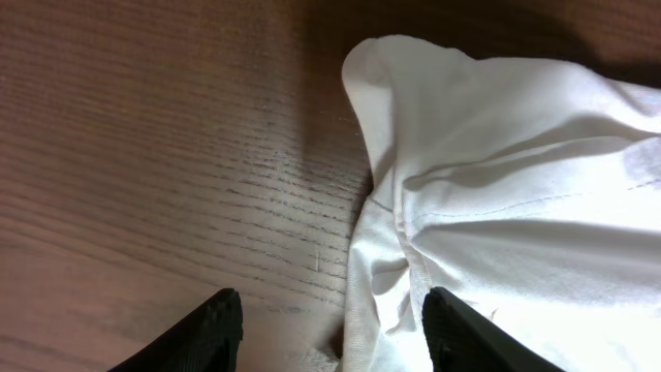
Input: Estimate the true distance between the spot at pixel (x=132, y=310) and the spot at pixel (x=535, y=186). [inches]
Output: 7.9 in
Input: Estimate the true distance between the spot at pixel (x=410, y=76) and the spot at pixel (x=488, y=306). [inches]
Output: 3.9 in
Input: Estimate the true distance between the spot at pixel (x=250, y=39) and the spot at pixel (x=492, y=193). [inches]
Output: 4.3 in
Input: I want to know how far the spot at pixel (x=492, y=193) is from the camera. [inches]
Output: 5.1 in
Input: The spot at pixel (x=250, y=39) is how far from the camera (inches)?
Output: 5.0 in
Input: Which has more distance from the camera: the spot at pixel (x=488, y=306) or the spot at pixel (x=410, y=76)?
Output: the spot at pixel (x=488, y=306)
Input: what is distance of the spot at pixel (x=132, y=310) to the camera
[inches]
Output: 6.9 in
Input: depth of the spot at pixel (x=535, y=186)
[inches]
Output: 5.0 in
